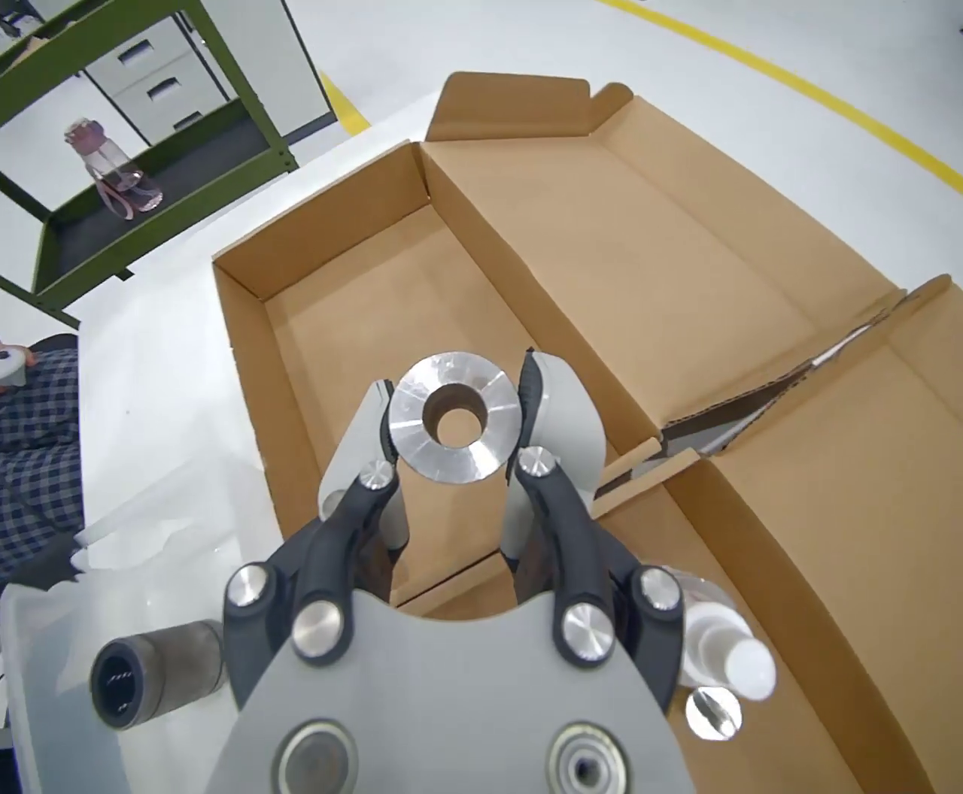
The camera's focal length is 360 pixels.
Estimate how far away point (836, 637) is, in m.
0.138
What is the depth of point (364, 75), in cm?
171.3
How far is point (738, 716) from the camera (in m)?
0.143
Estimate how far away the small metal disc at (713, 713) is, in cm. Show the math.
Real size ≈ 2.4 cm
Edges: (685, 713), (741, 713)
Apparent size = 741 - 685 = 56 px
Depth = focal length · real size / apparent size = 360 · 2.4 / 56 = 15.4 cm
